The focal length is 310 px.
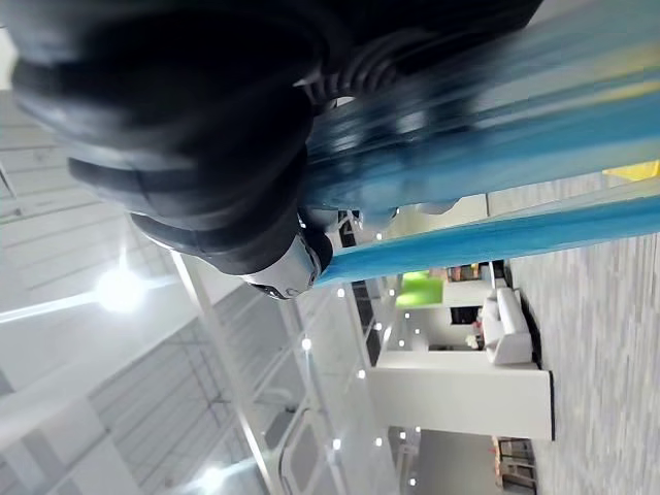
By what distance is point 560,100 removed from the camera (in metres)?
0.06

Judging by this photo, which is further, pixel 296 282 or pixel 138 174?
pixel 296 282

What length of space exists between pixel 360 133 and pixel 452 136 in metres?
0.02

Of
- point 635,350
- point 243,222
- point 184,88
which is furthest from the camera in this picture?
point 635,350

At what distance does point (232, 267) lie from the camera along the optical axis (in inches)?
3.20

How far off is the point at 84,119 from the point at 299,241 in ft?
0.21

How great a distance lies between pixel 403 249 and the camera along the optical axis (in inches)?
5.02

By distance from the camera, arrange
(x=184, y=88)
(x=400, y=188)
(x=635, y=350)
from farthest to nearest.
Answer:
(x=635, y=350) > (x=400, y=188) > (x=184, y=88)

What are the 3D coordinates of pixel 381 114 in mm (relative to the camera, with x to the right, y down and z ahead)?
(14, -36, 80)

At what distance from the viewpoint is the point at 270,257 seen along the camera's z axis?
8.1 cm

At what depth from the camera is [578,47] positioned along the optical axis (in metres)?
0.05

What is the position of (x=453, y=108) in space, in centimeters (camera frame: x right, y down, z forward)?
(3.0, -3.5, 7.4)

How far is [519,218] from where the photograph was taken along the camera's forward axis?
0.376ft

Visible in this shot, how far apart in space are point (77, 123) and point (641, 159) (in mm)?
103

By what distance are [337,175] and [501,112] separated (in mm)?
46

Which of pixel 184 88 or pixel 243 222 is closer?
pixel 184 88

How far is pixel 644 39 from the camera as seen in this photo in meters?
0.04

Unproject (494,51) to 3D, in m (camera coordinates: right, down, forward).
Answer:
(0.030, -0.036, 0.055)

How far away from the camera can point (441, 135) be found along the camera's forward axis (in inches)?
3.14

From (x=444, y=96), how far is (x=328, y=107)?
0.03 m

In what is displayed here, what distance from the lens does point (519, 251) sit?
11.8cm

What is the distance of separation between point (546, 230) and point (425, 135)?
6.4cm

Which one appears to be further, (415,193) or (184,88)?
(415,193)
